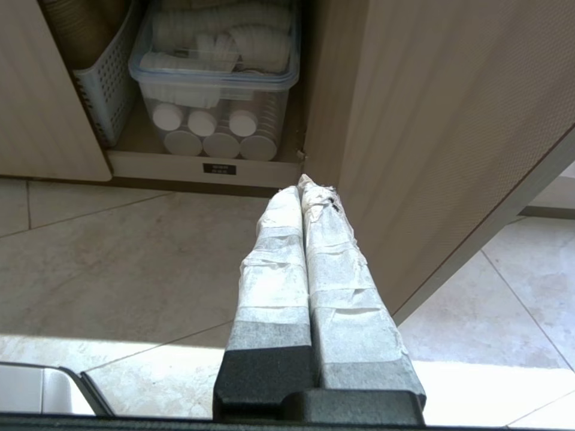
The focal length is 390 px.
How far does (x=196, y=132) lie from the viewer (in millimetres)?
799

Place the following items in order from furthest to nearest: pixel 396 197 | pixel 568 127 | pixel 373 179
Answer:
pixel 373 179 → pixel 396 197 → pixel 568 127

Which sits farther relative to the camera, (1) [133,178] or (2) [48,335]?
(1) [133,178]

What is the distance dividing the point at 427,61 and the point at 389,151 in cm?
8.9

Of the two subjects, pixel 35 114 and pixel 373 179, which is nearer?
pixel 373 179

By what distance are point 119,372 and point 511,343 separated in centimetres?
75.4

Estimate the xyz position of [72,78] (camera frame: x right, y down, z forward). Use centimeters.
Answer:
(-36.0, -22.9, 62.4)

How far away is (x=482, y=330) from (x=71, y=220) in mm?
902

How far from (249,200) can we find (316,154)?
319 millimetres

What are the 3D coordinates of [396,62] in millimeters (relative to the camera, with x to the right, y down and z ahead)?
(86, -122, 311)

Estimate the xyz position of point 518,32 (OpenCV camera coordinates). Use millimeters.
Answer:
(107, -85, 183)

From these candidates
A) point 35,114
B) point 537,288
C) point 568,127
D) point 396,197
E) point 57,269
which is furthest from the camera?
point 537,288

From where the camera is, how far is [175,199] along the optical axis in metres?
0.90

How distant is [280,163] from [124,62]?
1.306 feet

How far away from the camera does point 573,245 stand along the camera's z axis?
0.94 meters

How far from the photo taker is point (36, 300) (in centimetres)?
72.4

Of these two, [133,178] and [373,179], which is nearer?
[373,179]

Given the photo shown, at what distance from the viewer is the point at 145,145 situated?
0.85 metres

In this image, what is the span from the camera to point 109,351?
0.69 metres

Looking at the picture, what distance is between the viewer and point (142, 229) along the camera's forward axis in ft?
2.76

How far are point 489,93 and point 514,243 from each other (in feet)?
2.78

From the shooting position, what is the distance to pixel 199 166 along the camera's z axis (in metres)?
0.83

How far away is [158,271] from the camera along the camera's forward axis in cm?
78.7
